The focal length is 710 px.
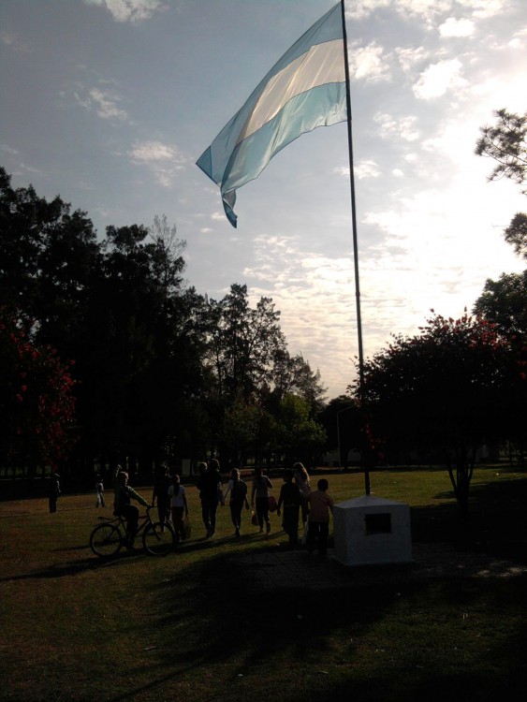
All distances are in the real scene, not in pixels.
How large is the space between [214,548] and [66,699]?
10.1 meters

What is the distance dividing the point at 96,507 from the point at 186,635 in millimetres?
25177

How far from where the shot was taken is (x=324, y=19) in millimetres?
13969

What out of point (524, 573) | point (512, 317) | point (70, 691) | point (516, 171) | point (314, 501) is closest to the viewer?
point (70, 691)

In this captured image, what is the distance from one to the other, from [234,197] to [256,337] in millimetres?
63356

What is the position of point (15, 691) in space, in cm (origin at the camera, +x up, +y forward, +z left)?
(-296, 618, 216)

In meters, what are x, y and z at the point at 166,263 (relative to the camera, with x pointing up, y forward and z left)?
(7.28, 59.03, 8.09)

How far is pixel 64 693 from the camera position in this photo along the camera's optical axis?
20.0ft

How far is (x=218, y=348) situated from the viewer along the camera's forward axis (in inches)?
3000

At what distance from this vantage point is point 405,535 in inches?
488

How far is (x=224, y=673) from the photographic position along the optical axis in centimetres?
652

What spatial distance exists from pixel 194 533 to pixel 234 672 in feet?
41.3

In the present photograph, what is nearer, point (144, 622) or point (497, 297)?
point (144, 622)

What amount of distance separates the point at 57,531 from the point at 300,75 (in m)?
15.1

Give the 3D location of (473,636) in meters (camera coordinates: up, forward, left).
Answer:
(-3.02, 7.50, -2.21)

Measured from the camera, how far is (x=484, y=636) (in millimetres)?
7480

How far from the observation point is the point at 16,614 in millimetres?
9602

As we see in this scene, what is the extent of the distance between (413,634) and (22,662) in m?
4.10

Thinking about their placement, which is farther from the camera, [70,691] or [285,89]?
[285,89]

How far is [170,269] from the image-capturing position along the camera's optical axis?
59.3m

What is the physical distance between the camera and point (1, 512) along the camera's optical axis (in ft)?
107

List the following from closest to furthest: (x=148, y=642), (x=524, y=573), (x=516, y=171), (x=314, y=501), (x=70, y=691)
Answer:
1. (x=70, y=691)
2. (x=148, y=642)
3. (x=524, y=573)
4. (x=314, y=501)
5. (x=516, y=171)
